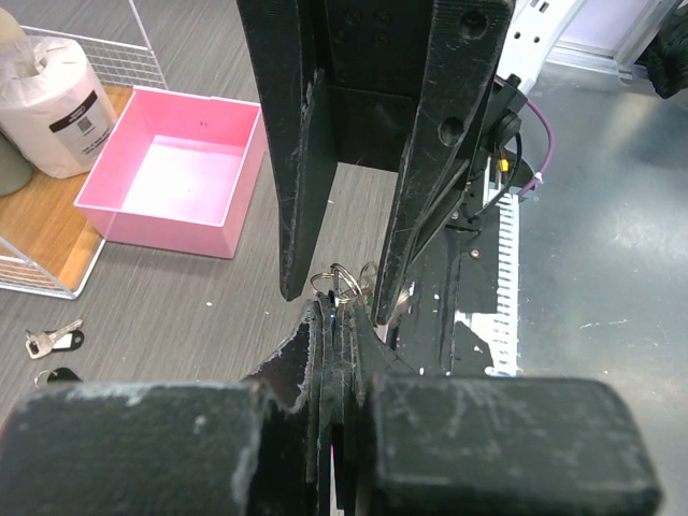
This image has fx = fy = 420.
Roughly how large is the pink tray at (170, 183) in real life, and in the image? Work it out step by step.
Physical size ~ 16.3 cm
Opposite edges: (98, 159), (254, 182)
Size in pixels = sqrt((254 - 98)**2 + (182 - 159)**2) = 158 px
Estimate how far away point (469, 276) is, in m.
0.479
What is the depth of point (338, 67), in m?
0.160
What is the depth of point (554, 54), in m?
0.674
